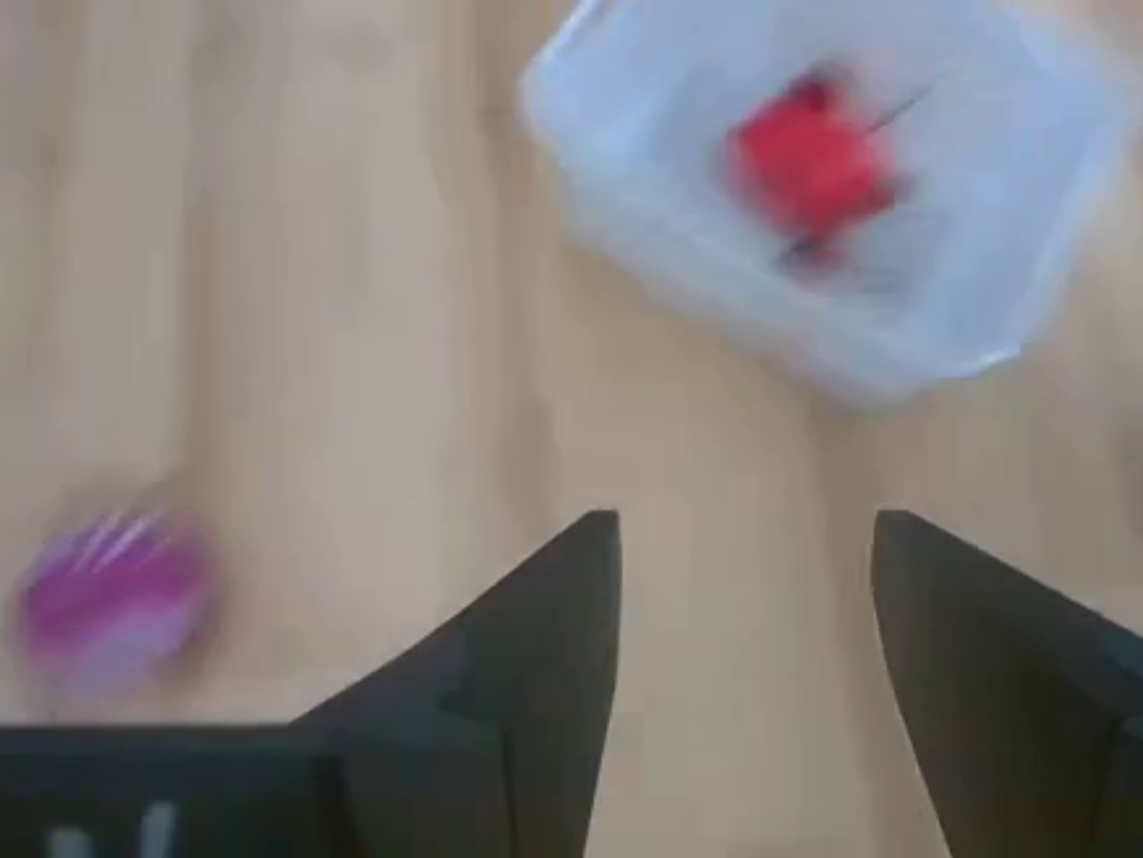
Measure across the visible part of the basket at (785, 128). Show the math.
Physical size: about 20.5 cm
Opposite edges: (573, 13), (1061, 277)
Apparent size = sqrt((1061 - 573)^2 + (277 - 13)^2) = 555 px
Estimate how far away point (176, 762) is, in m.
0.03
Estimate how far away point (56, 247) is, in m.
0.34
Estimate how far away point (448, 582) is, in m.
0.32
